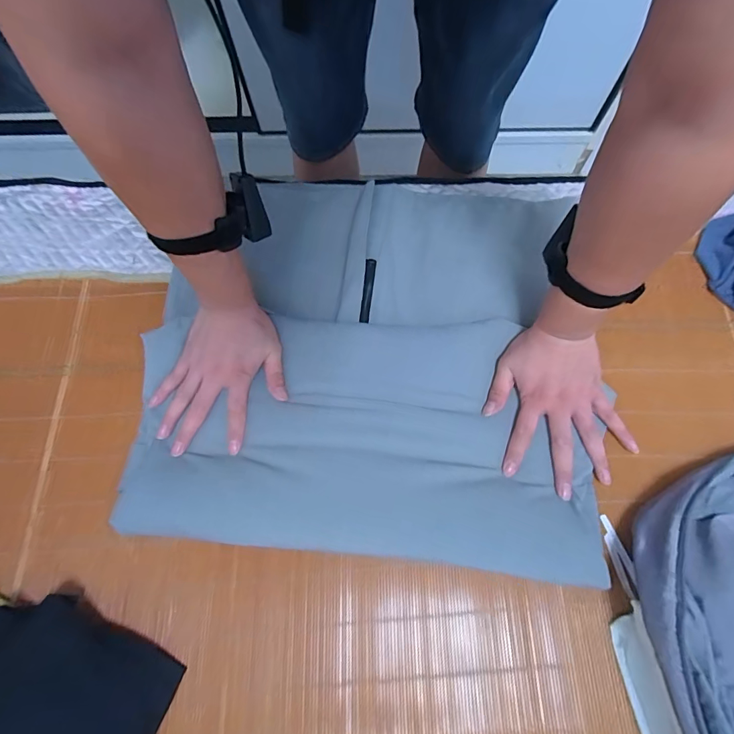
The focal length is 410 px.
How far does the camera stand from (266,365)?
502 mm

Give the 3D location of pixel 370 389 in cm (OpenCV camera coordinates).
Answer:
(0.5, 2.9, 51.8)

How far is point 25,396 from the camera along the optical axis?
20.43 inches

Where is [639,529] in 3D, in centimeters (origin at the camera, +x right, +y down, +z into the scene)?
(28.3, 16.9, 42.2)

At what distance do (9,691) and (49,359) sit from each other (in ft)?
1.177

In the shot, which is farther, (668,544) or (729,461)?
(729,461)

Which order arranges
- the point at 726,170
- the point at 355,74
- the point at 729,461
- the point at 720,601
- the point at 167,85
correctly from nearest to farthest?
the point at 726,170
the point at 167,85
the point at 720,601
the point at 729,461
the point at 355,74

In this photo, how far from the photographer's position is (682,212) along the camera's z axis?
27.4 cm

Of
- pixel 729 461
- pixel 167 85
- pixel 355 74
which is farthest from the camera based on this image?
pixel 355 74

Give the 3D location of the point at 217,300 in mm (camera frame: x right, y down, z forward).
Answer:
(-175, -78, 475)

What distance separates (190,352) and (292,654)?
358mm

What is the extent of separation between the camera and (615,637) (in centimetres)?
41.3

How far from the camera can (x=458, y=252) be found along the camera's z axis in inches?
22.13

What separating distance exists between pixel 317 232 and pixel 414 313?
0.614 ft

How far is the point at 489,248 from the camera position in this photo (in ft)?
1.809

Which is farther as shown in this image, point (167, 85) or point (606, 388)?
point (606, 388)

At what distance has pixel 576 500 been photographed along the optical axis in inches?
17.58

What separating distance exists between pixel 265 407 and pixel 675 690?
47.0 cm

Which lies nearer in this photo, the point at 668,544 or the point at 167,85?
the point at 167,85

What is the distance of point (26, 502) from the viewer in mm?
477

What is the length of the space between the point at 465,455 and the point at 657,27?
1.275 feet

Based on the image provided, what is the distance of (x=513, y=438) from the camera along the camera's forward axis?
473 mm

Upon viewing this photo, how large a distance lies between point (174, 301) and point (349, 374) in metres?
0.253
